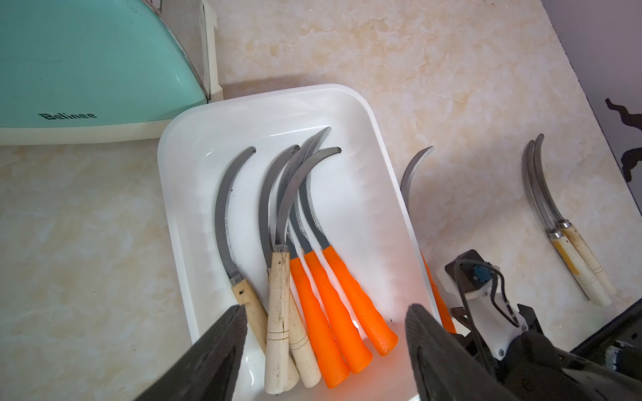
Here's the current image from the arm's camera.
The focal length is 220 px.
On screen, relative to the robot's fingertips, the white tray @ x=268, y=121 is higher.
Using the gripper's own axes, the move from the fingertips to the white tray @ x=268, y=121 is 7.2 cm left, 3.1 cm up and 24.0 cm forward.
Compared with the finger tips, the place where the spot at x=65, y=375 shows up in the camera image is lower.
